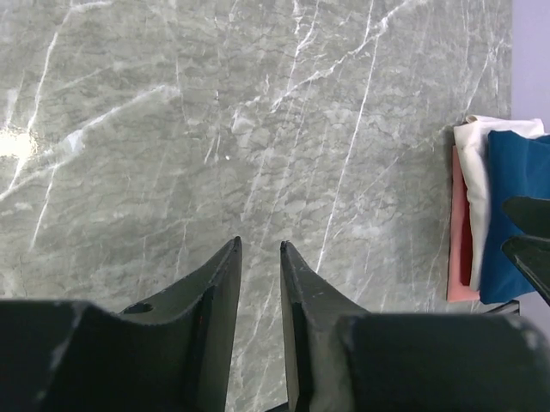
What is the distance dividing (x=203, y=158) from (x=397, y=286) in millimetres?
313

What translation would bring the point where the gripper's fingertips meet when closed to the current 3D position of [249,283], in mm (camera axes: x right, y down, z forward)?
(-17, 55, 174)

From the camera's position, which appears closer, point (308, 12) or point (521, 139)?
point (308, 12)

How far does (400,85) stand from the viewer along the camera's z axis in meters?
0.44

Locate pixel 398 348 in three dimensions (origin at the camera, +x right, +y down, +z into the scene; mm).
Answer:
(12, 13, 31)

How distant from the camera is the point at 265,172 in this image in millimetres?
330

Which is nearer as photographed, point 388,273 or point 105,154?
point 105,154

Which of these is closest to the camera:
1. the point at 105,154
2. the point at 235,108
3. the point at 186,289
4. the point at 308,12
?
the point at 186,289

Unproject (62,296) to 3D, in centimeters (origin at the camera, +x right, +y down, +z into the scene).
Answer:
(-15.1, 6.3, 23.8)

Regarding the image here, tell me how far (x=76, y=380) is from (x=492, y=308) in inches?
27.92

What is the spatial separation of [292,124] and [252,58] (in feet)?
0.24

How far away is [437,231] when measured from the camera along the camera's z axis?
0.50 meters

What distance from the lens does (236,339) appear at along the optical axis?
12.50 inches

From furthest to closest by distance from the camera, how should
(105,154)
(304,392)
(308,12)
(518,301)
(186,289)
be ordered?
(518,301), (308,12), (105,154), (186,289), (304,392)

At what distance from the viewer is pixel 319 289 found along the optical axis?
92mm

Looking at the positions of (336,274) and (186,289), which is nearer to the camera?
(186,289)

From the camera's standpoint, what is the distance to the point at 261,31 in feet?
1.05

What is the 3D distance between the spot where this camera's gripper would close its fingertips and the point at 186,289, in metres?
0.06

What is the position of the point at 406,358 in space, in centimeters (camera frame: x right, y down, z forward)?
(1.2, 1.4, 3.1)

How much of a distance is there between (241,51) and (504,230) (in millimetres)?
392

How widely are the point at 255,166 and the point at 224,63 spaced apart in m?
0.10

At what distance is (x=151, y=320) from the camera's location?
0.07 metres

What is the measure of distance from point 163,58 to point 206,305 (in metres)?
0.25

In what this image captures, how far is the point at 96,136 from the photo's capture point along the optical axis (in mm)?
247

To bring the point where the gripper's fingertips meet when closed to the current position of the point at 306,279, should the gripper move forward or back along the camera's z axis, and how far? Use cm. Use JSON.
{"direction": "back", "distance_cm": 4.9}

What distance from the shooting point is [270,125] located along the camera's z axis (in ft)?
1.08

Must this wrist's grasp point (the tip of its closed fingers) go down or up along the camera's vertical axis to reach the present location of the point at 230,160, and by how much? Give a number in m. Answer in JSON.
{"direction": "up", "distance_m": 0.062}
